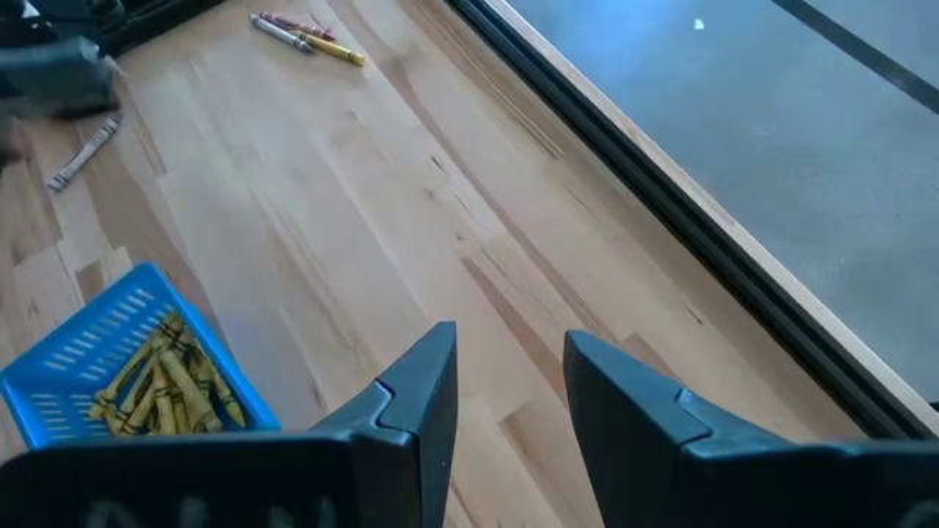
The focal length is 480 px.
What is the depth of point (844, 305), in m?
1.158
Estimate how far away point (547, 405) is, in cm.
31.8
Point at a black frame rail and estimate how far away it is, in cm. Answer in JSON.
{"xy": [882, 415], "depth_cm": 28.6}
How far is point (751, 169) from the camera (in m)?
1.322
